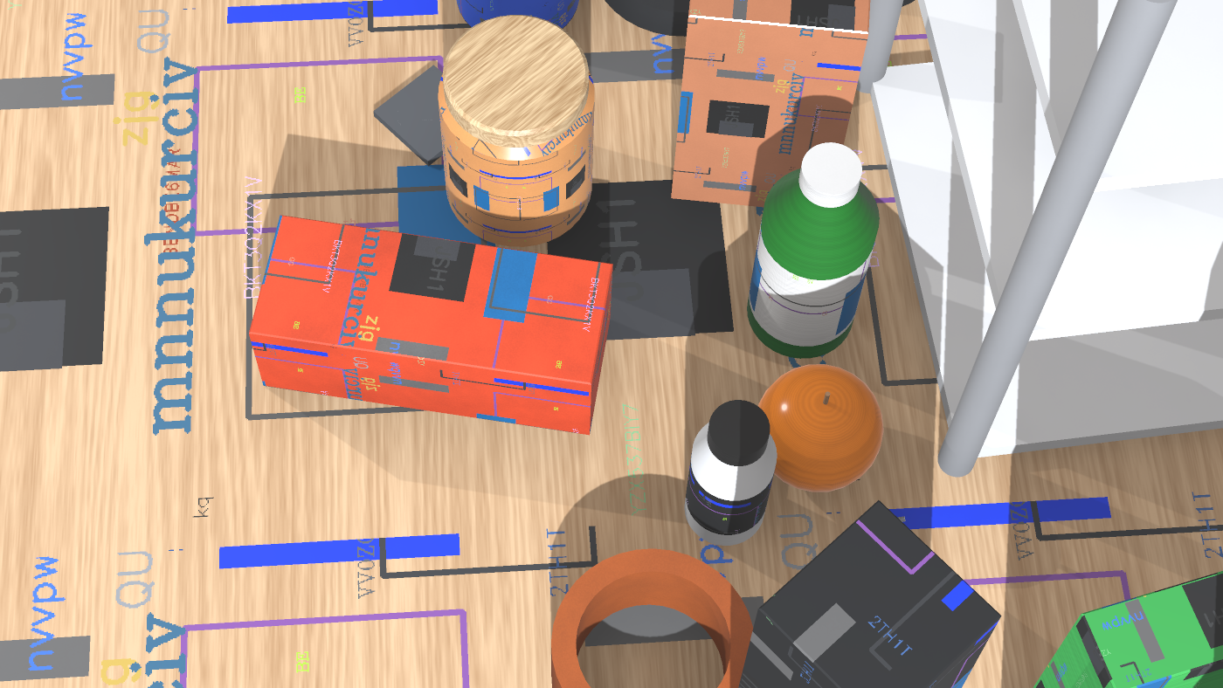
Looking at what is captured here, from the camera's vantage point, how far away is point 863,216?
41.92 inches

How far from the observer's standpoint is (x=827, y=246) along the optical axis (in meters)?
1.062

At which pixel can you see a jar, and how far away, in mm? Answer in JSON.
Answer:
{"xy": [517, 130], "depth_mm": 1086}

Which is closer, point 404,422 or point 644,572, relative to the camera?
point 644,572

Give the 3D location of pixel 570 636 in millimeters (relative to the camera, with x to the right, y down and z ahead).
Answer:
(-20, 144, 1034)

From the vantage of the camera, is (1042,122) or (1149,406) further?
(1149,406)

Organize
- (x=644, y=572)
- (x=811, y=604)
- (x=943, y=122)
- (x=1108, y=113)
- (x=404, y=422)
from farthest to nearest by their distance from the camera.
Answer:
(x=943, y=122), (x=404, y=422), (x=644, y=572), (x=811, y=604), (x=1108, y=113)

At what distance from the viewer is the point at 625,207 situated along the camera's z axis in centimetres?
120.3

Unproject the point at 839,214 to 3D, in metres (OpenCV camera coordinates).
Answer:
(0.114, -0.065, 1.053)

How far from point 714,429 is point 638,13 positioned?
1.069 feet

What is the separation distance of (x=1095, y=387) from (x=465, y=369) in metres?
0.343

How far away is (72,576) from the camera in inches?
43.03

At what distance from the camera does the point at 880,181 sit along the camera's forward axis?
1.215 meters

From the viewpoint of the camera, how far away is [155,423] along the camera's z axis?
44.65 inches

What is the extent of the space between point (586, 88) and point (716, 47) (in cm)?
7.5

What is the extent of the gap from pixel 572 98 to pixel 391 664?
12.06 inches

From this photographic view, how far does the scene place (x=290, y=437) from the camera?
113.2cm

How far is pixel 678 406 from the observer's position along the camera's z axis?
45.12 inches
